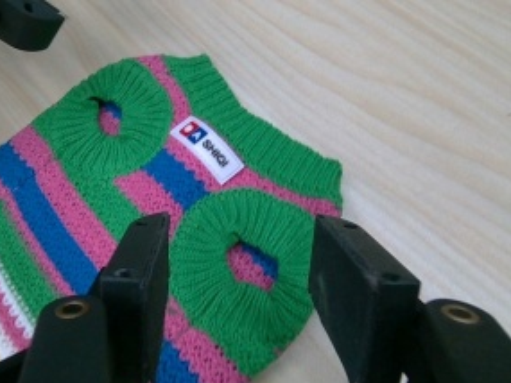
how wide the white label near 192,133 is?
15 millimeters
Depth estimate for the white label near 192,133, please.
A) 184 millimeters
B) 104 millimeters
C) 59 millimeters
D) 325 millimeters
A
